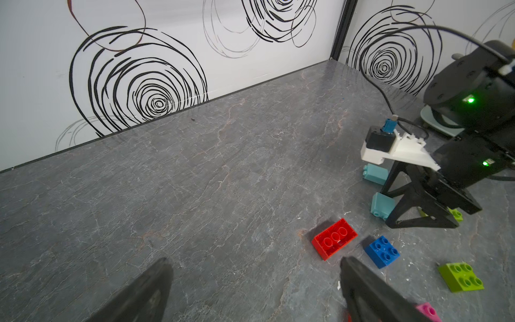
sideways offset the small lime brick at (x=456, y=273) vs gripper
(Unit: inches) right by 11.3 in
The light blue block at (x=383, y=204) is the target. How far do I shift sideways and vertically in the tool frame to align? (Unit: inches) right by 9.2 in and down by 4.8 in
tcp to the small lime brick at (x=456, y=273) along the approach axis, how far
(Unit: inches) 3.9 in
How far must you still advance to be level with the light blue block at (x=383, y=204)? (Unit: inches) 7.8 in
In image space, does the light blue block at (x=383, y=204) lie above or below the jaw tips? above
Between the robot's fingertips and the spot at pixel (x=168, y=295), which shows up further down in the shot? the spot at pixel (x=168, y=295)
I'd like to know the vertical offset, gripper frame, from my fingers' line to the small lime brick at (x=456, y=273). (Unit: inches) down by 6.2 in
